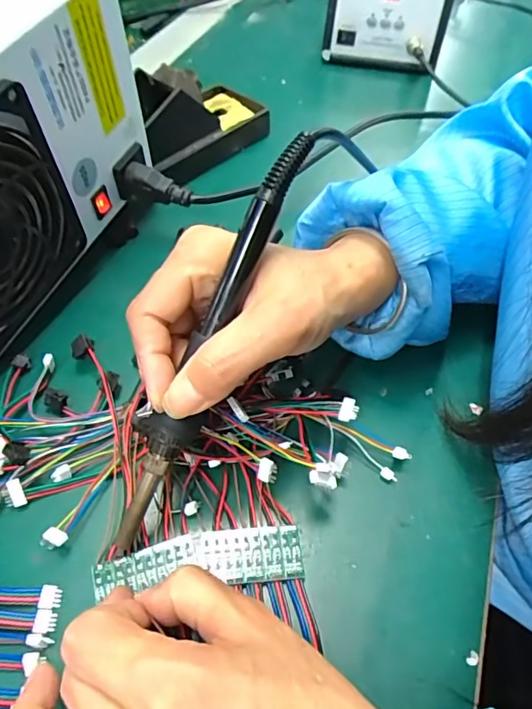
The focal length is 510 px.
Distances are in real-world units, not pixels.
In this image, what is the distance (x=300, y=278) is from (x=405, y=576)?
0.505 feet

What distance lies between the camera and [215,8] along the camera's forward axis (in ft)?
2.255

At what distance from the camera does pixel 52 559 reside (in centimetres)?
24.8

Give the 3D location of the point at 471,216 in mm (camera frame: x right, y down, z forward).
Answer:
(115, -77, 285)

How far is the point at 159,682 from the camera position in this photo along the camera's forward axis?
15.6cm

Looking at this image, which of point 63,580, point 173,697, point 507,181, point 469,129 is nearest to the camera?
point 173,697

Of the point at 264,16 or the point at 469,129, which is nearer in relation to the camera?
the point at 469,129

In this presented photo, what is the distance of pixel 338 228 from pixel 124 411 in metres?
0.159

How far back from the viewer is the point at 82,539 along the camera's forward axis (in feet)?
0.839

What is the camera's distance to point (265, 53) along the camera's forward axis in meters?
0.610

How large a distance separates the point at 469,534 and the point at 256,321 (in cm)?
16.2

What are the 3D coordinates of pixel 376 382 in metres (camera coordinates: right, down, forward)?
(0.070, 0.018, 0.323)

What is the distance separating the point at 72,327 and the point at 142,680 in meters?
0.231

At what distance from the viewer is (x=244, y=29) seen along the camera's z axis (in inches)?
25.60

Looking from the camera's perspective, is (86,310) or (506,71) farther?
(506,71)

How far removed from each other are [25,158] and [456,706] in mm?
329

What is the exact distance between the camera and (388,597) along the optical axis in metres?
0.244

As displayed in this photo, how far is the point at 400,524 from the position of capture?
26.5cm

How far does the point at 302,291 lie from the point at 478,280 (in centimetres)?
13.4

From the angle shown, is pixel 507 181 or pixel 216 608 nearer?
pixel 216 608

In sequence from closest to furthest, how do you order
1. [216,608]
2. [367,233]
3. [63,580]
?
[216,608] < [63,580] < [367,233]

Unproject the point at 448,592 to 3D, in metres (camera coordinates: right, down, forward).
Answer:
(0.088, 0.114, 0.245)

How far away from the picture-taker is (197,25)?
0.662 m
